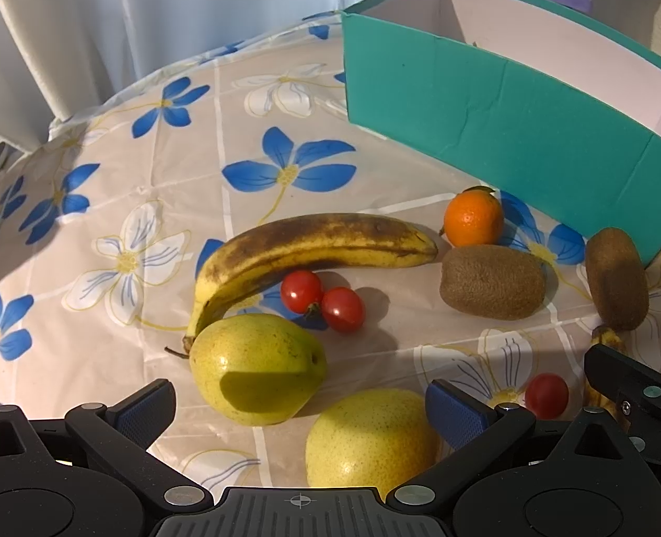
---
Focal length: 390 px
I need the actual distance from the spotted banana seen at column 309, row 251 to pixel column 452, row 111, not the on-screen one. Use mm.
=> Approximately 153 mm.
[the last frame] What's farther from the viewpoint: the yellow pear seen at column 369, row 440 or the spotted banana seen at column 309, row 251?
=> The spotted banana.
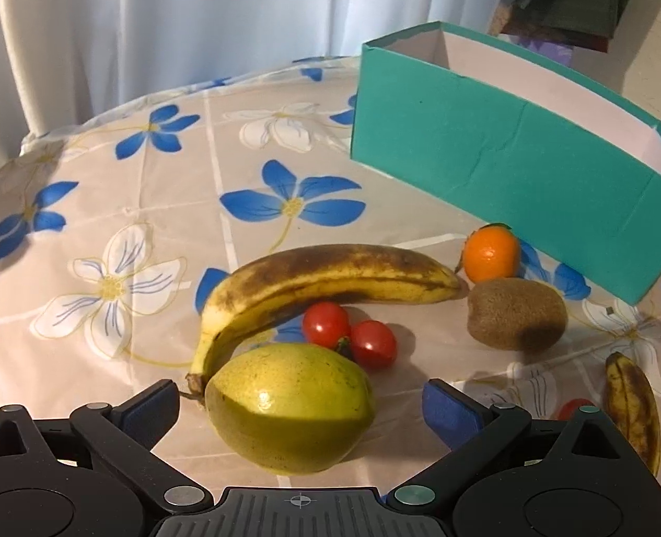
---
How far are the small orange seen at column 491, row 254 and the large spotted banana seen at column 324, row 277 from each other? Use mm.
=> Approximately 108 mm.
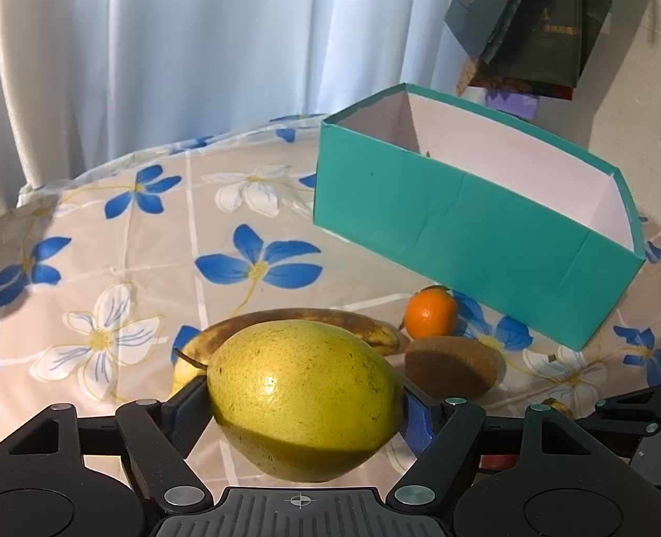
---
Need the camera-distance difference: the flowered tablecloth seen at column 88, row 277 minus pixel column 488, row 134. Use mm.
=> Approximately -129 mm.
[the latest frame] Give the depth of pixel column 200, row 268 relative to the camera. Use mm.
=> Approximately 333 mm.
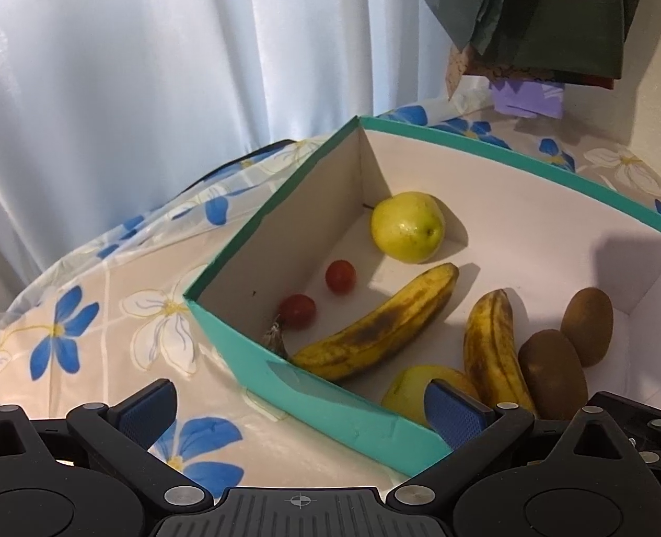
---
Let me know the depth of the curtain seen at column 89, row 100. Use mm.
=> Approximately 335 mm.
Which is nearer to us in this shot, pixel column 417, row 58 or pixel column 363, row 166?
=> Pixel column 363, row 166.
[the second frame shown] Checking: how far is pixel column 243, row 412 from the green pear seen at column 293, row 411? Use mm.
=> Approximately 20 mm.
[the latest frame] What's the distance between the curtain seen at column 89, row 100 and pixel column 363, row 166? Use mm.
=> Approximately 299 mm.
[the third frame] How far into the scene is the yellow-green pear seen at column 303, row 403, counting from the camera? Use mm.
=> Approximately 103 mm.
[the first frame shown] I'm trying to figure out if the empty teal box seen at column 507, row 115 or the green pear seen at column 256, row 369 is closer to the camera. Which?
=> The green pear.
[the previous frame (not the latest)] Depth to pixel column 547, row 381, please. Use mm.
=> Approximately 275 mm.
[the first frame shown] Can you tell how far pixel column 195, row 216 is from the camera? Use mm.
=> Approximately 297 mm.
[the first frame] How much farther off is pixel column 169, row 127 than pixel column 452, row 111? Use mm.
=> Approximately 101 mm.
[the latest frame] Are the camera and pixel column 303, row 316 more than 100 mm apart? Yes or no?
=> Yes.
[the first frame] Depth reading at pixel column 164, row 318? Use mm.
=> Approximately 250 mm.
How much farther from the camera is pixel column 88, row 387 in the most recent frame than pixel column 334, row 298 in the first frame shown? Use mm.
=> 63 mm.
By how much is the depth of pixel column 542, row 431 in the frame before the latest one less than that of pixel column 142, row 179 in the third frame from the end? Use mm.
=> 228 mm.
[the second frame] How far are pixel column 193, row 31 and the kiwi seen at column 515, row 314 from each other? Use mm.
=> Approximately 506 mm.
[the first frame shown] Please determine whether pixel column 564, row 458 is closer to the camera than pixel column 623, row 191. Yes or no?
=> Yes.
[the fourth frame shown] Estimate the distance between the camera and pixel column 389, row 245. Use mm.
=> Approximately 313 mm.
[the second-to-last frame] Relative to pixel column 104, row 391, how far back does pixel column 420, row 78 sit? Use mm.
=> Approximately 450 mm.
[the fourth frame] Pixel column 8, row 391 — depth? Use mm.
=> Approximately 287 mm.
